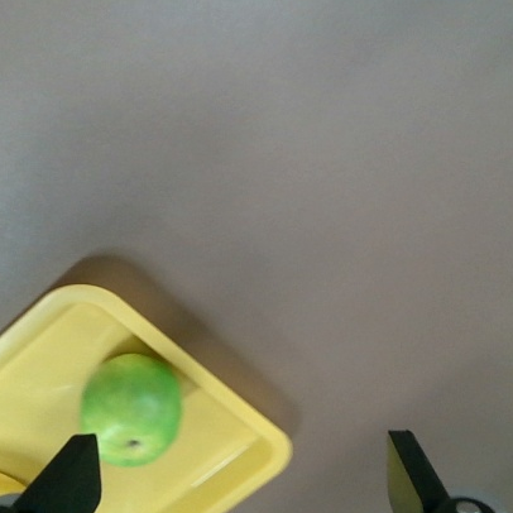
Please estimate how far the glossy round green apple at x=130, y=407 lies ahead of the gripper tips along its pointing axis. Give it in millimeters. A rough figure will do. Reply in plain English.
181 mm in the pointing direction.
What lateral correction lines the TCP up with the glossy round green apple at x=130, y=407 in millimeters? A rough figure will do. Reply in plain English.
From here, 92 mm left.
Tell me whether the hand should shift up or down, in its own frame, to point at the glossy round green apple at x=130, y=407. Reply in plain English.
Shift down.
